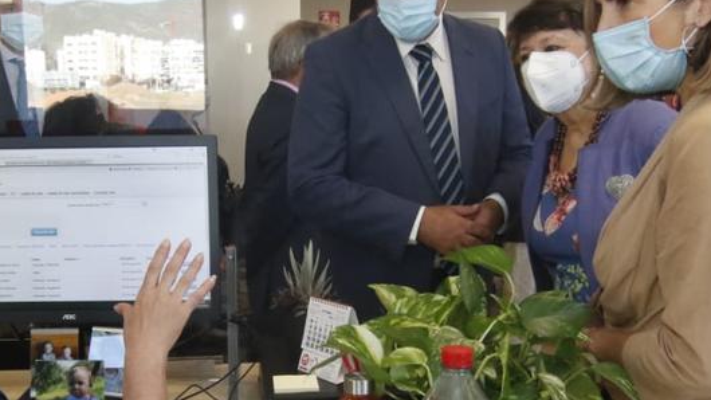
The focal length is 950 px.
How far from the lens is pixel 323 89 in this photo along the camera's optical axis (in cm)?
232

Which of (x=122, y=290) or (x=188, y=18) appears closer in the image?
(x=122, y=290)

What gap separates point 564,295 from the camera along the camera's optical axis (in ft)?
4.33

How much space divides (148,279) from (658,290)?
77 cm

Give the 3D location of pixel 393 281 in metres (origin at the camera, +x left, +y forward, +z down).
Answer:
(-0.09, 2.32, 0.20)

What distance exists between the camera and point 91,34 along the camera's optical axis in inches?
233

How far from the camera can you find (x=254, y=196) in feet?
12.2

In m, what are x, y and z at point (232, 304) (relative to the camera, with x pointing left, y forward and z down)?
(0.26, 1.97, 0.22)

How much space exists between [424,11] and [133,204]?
89cm

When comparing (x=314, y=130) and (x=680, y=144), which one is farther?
(x=314, y=130)

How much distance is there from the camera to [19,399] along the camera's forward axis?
69.4 inches

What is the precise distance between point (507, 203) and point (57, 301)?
3.52ft

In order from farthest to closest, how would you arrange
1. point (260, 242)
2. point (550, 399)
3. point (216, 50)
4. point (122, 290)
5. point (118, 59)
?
point (216, 50), point (118, 59), point (260, 242), point (122, 290), point (550, 399)

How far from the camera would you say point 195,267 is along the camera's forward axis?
143 cm

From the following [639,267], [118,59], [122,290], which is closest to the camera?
[639,267]

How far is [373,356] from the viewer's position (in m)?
1.26

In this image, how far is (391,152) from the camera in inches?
90.8

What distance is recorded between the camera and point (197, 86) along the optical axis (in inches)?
243

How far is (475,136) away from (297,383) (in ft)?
3.08

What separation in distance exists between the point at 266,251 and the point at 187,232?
6.25 feet

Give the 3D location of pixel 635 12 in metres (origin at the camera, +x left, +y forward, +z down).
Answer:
(-0.44, 1.56, -0.29)

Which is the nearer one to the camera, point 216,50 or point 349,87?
point 349,87

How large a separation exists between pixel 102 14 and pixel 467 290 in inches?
199
